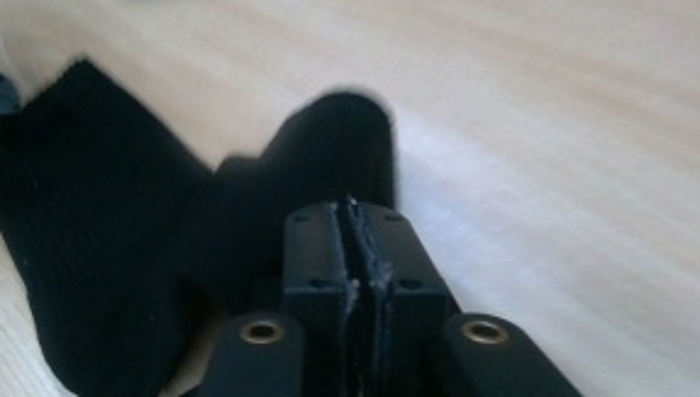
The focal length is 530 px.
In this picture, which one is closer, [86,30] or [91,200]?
[91,200]

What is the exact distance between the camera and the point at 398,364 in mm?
78

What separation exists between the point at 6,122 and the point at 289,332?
16.0 centimetres

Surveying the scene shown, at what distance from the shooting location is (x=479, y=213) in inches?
6.90

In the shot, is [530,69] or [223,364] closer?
[223,364]

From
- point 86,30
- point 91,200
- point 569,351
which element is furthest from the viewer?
point 86,30

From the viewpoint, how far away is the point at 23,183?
0.643ft

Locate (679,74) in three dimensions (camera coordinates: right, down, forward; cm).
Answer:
(11.2, -4.2, 19.7)

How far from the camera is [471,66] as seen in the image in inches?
8.31

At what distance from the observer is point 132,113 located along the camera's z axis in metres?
0.214

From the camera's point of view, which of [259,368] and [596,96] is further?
[596,96]

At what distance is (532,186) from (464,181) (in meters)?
0.021

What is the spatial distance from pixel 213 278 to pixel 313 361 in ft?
0.204

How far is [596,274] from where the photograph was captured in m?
0.160

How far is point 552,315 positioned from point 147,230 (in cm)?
13.2

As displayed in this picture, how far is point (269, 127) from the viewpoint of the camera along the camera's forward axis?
0.677 ft

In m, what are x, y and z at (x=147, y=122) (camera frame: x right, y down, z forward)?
(-0.083, -0.031, 0.210)

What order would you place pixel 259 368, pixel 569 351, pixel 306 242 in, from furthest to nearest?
pixel 569 351
pixel 306 242
pixel 259 368

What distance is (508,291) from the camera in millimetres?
160

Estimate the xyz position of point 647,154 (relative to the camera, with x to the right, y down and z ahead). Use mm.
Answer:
(94, -14, 180)

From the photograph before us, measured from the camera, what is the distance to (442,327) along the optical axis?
75 millimetres

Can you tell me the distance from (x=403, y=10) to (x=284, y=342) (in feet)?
0.639

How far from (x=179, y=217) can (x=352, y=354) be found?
0.112 metres
